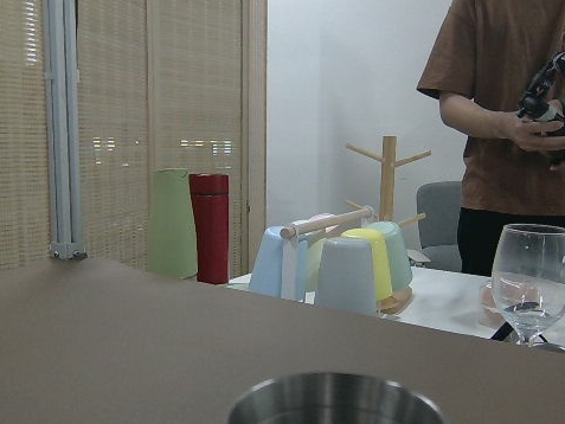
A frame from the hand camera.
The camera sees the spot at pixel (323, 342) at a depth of 477 mm.
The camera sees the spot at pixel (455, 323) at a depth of 857 mm.
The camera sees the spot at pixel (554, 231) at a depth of 540 mm.
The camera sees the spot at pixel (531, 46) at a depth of 1294 mm.
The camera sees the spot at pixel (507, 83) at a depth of 1328 mm.
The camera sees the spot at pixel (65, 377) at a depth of 404 mm.
